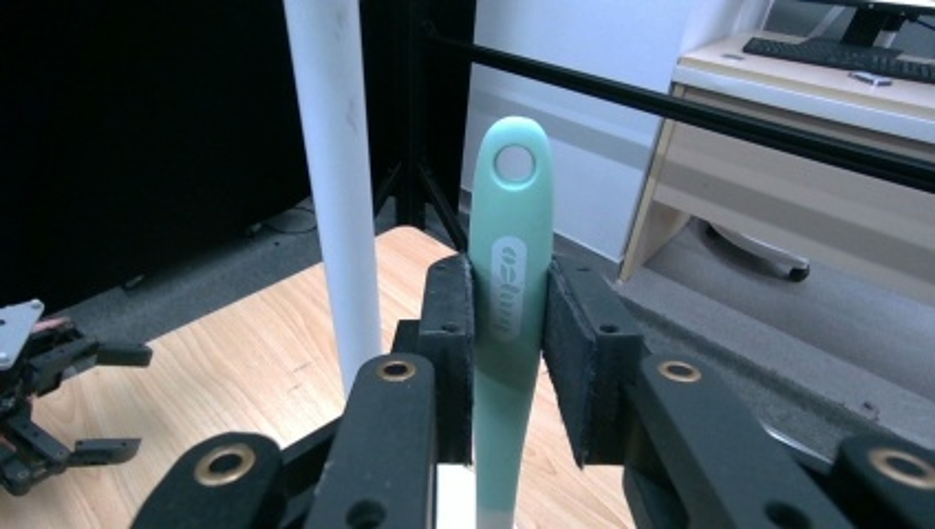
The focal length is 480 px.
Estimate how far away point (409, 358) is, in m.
0.073
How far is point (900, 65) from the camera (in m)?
1.210
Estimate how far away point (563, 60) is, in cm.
143.7
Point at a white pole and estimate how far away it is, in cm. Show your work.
Location: (334, 186)
Opposite edges: (313, 198), (372, 190)
Size in the image = sqrt((372 - 313)**2 + (198 - 190)**2) = 60 px
Real size ~ 1.9 cm
Distance from the camera = focal length * real size / size in the image = 480 * 1.9 / 60 = 15.2 cm
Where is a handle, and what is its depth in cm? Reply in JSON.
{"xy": [508, 289], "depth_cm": 10.1}
